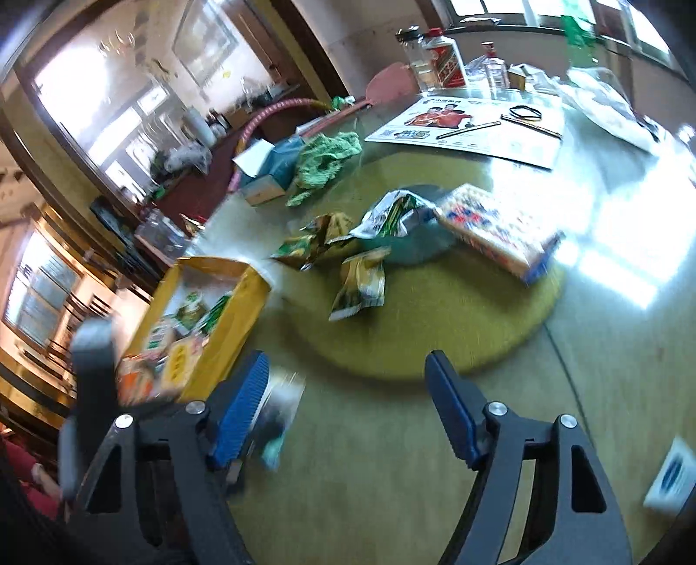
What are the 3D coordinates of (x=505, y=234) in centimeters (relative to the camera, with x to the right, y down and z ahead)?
(12.9, -4.2, 18.5)

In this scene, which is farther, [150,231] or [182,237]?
[182,237]

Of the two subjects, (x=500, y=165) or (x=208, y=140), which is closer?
(x=500, y=165)

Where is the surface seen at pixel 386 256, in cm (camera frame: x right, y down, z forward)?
(3.9, -2.9, 25.4)

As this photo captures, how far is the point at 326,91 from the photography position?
145.1 centimetres

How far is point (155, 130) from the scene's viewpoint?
2.85 m

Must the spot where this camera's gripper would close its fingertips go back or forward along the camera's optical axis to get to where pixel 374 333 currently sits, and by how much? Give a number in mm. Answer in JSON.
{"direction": "forward", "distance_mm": 94}

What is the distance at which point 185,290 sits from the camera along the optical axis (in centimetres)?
38.7

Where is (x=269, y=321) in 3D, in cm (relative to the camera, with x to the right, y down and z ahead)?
(-9.0, 4.2, 31.1)

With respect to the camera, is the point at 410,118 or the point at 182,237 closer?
the point at 410,118

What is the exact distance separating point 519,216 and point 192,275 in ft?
1.47

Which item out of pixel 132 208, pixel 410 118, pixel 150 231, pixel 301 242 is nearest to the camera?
pixel 301 242

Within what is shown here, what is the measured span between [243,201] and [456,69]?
1.993 feet

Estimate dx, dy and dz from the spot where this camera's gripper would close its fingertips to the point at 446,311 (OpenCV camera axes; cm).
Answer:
(8.1, -1.6, 7.5)

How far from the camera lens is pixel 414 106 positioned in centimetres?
45.8

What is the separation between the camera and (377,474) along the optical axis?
171mm

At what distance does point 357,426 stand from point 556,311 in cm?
19.3

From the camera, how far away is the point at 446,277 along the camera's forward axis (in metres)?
0.22

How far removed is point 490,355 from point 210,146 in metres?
1.48

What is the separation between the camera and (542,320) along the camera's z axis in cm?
17.3

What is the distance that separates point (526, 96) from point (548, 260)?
0.44 meters

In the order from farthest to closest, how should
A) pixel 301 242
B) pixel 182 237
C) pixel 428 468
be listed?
pixel 182 237 → pixel 301 242 → pixel 428 468

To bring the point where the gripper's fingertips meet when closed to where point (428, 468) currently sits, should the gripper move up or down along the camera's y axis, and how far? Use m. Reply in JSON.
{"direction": "down", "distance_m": 0.099}

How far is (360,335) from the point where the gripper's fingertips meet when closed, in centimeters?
10.0

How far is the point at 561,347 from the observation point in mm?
156

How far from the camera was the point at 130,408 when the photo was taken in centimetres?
15.1

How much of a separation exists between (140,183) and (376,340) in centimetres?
499.0
